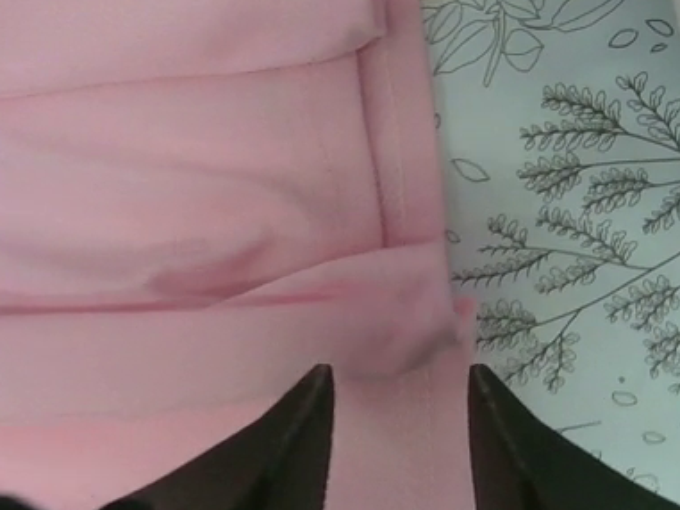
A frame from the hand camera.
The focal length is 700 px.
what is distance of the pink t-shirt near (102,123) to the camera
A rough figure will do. Somewhere near 7in.
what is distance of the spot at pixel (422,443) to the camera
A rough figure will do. Somewhere near 7in.
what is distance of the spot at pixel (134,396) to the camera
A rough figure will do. Somewhere near 8in.
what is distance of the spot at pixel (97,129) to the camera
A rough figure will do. Somewhere near 7in.
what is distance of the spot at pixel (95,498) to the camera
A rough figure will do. Somewhere near 8in.
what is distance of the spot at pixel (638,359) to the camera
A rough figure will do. Somewhere near 7in.
